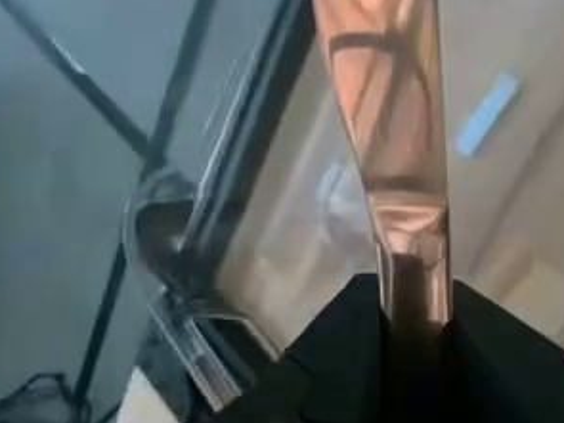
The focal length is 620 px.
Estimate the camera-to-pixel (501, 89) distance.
The camera is 9.8 in from pixel (501, 89).

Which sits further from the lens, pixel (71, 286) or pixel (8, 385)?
It would be pixel (8, 385).

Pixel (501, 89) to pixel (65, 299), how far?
Estimated: 86.2 in.

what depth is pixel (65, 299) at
Around 88.3 in.

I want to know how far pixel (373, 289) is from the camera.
Its depth is about 3.9 in.

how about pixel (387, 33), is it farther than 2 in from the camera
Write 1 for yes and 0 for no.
1

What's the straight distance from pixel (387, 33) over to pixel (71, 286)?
Estimated: 88.6 in.

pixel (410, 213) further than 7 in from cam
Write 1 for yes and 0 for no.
0

